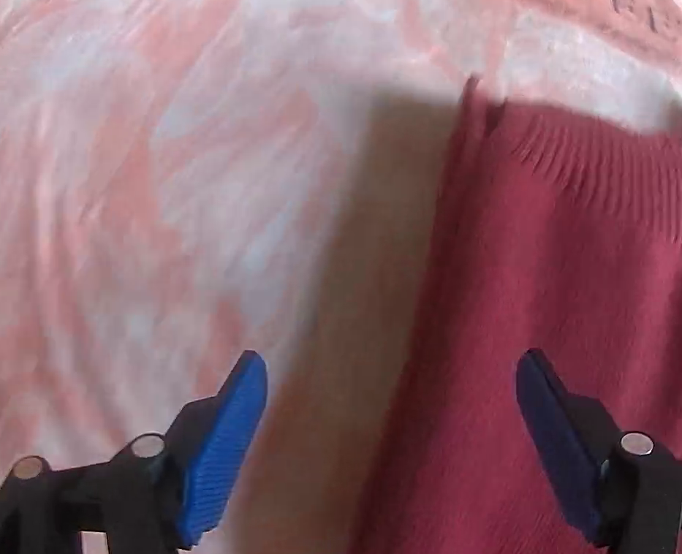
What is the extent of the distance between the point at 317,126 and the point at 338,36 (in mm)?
75

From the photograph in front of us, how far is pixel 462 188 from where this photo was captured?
190 mm

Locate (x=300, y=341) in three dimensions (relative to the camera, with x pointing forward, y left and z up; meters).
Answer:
(0.196, 0.018, -0.028)

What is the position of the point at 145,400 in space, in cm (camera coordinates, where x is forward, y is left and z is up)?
(19.1, 9.2, -5.8)

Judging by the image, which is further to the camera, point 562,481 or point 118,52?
point 118,52

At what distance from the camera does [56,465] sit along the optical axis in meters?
0.181

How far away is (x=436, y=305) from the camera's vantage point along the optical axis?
0.562 feet

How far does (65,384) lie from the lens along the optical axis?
0.638ft

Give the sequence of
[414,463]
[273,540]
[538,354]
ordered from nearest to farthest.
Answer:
[538,354] → [414,463] → [273,540]

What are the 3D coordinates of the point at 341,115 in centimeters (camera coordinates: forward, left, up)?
(23.3, 0.1, 8.7)

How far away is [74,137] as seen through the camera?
0.242 meters

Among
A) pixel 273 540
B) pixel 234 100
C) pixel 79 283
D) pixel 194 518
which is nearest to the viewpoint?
pixel 194 518

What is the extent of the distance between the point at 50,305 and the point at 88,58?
185 mm

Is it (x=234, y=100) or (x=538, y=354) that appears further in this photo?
(x=234, y=100)

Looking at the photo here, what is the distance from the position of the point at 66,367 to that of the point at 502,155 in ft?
0.787

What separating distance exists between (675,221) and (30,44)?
0.485 meters

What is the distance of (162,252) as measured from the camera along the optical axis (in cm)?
21.2

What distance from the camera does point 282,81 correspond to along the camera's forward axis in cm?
24.4

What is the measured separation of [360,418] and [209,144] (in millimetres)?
160

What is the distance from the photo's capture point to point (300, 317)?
0.199 m

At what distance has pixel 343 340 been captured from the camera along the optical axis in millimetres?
195

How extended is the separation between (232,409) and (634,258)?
179 millimetres

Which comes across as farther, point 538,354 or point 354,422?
point 354,422
